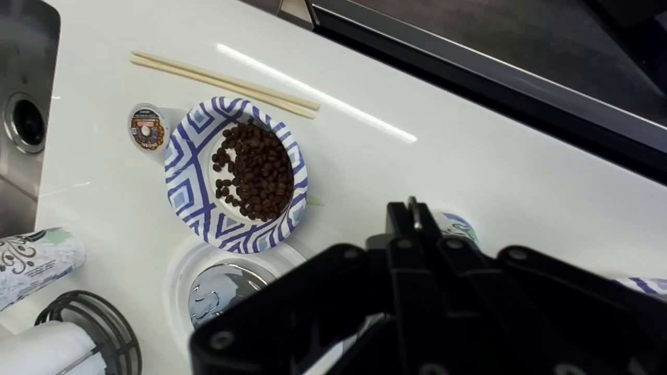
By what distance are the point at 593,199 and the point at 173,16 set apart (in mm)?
425

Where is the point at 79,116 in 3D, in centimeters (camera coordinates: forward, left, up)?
(46.6, 31.4, 8.9)

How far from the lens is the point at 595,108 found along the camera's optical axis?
32.7cm

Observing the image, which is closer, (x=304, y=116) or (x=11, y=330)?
(x=304, y=116)

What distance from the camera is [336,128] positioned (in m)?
0.361

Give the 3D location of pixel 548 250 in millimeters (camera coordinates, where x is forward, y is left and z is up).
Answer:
(322, -179, -52)

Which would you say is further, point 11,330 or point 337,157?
point 11,330

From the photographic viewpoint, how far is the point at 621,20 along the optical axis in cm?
78.6

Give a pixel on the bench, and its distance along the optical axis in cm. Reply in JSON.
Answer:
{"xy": [354, 166], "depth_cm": 36.3}

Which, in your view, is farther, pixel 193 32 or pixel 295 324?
pixel 193 32

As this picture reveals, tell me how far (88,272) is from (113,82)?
0.267 metres

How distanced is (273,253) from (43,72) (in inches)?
15.11

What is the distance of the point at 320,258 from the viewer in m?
0.118

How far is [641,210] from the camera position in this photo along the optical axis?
0.294 meters

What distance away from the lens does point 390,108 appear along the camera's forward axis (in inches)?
13.41

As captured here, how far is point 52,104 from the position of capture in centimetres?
47.7

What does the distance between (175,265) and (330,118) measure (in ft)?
0.818

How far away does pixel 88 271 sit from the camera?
526 mm
